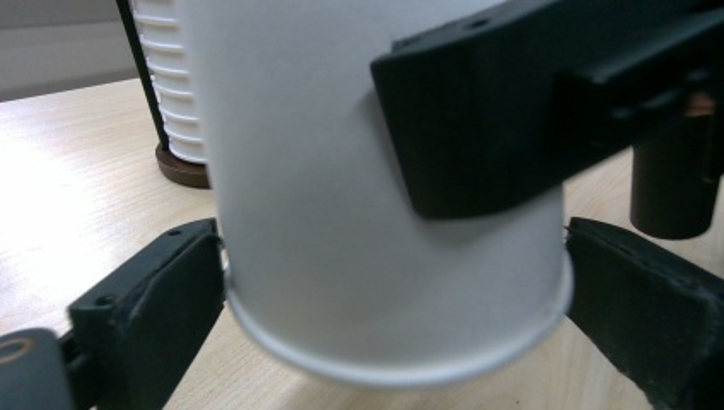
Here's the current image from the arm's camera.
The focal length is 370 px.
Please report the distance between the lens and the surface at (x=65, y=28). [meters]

Looks like 1.264 m.

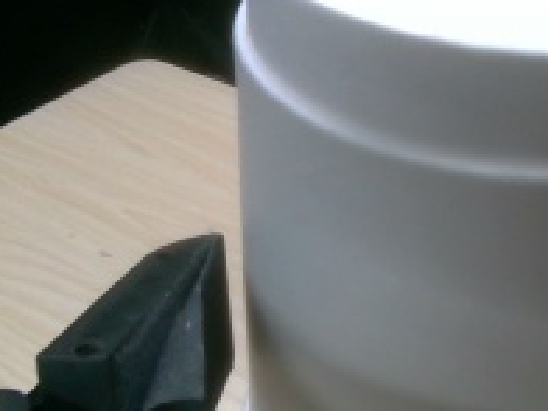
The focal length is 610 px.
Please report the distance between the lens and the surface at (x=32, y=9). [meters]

Looks like 1.160 m.

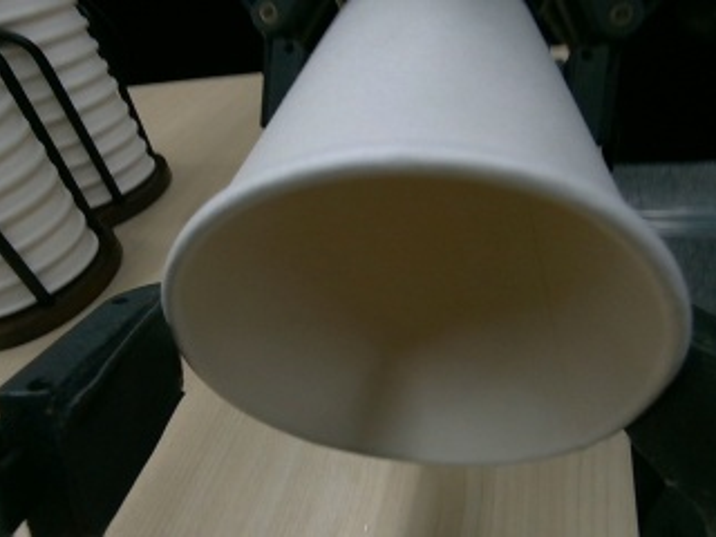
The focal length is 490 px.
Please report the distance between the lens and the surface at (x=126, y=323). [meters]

Looks like 0.077 m.

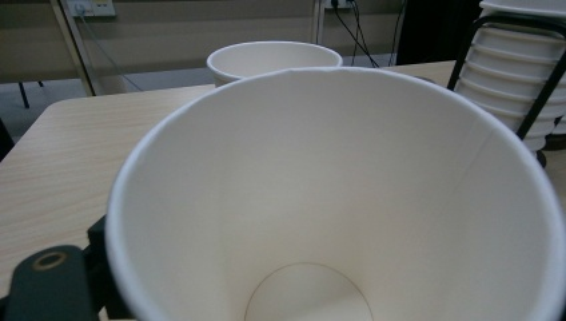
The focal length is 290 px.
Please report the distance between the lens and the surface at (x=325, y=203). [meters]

Looks like 0.143 m.

